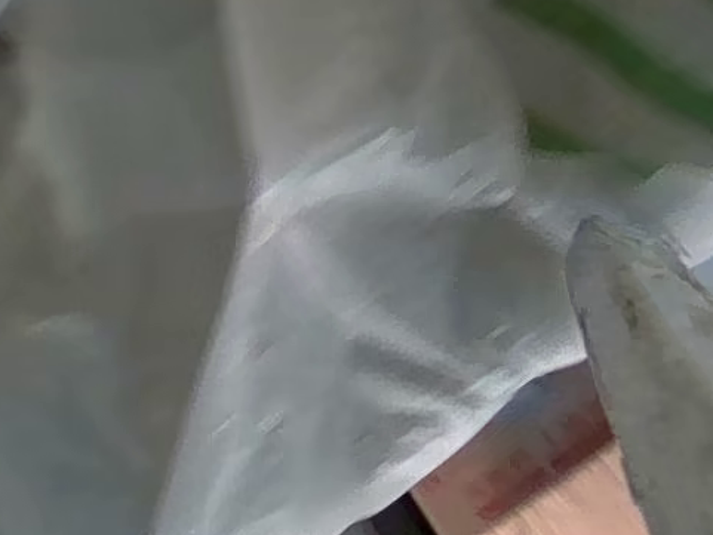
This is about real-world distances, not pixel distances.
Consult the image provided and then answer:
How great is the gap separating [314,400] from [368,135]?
0.127 ft

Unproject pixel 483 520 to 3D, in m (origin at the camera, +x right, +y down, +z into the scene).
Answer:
(0.133, 0.274, 1.064)

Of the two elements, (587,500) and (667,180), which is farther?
(587,500)

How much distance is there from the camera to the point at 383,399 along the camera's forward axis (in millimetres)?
145

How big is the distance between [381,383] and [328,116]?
40 millimetres

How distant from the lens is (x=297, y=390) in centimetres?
14.0

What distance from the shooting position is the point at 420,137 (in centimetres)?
13.8

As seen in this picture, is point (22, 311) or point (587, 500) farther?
point (587, 500)

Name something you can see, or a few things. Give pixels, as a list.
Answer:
- bag [279, 65]

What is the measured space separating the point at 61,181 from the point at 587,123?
0.257ft

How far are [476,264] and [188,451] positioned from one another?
5.1cm

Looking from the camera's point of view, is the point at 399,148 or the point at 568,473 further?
the point at 568,473

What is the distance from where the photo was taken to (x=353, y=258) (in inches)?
5.51

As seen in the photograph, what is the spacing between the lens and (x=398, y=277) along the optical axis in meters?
0.14

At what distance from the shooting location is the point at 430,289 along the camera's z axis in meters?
0.15

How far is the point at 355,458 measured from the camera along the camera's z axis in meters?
0.15

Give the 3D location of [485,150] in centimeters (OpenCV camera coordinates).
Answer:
(1.7, -1.6, 14.2)

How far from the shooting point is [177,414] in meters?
0.14
